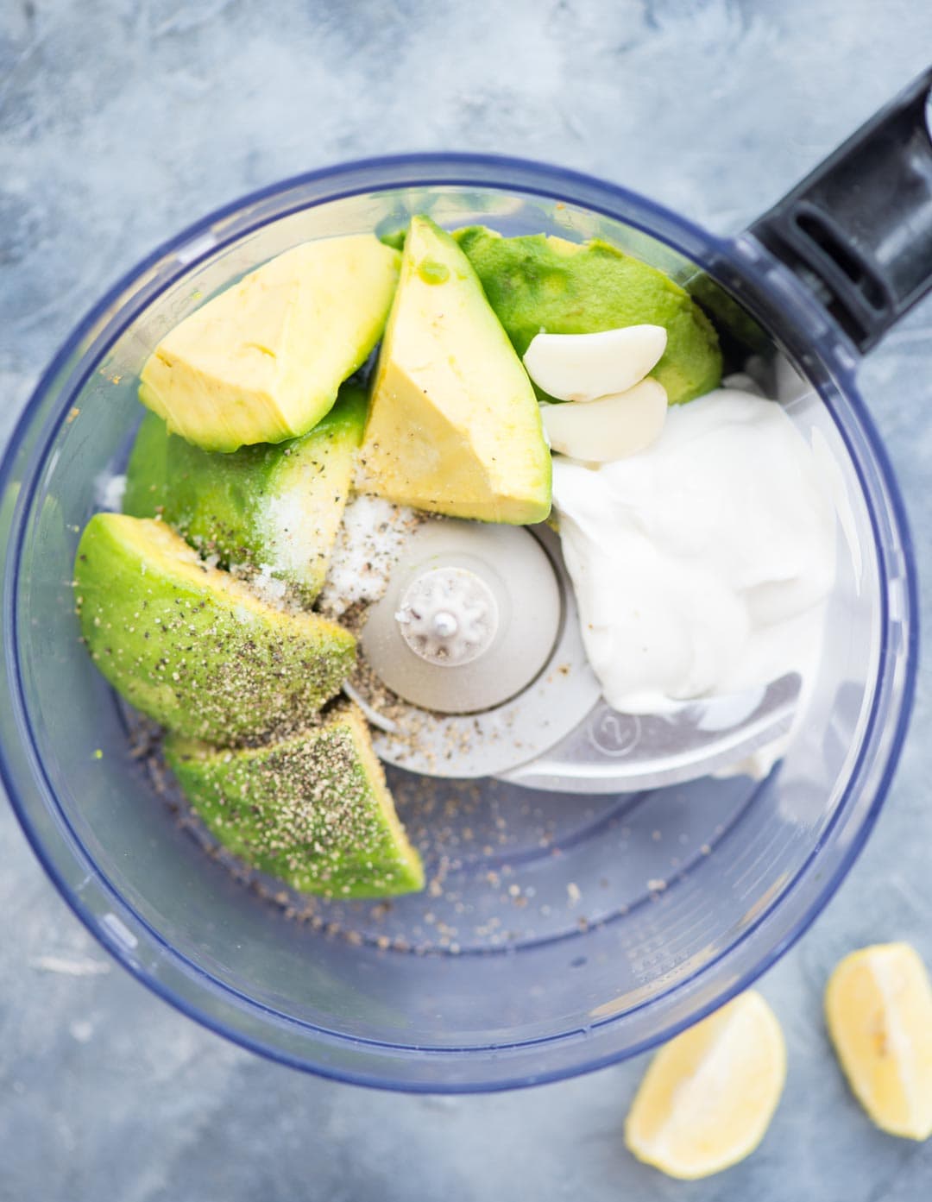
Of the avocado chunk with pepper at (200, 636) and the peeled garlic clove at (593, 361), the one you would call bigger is the avocado chunk with pepper.
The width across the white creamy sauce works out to 66 millimeters.
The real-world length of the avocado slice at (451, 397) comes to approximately 66 millimeters.
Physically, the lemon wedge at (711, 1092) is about 51 millimeters in length.
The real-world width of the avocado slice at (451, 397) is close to 34 millimeters.
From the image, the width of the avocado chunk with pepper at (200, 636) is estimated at 35 millimeters.
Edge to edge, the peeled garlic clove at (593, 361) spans 13 millimeters.
